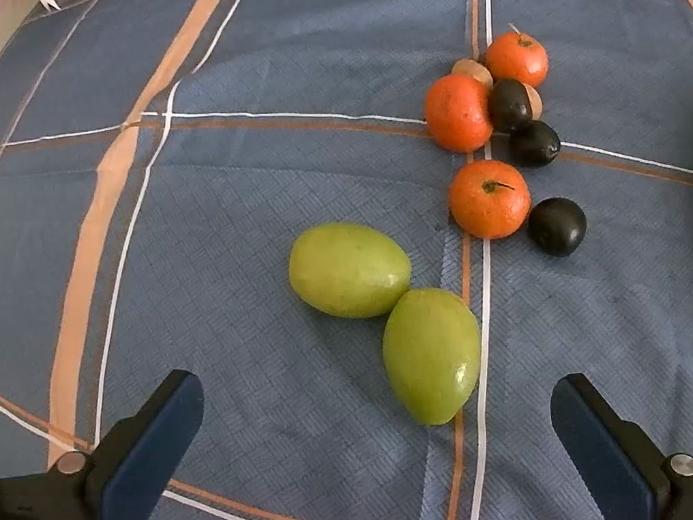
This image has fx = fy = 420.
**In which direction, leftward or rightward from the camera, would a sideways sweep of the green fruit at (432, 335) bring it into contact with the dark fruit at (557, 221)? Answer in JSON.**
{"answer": "rightward"}

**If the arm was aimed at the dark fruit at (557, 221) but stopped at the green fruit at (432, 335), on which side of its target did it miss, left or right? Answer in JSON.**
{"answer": "left"}

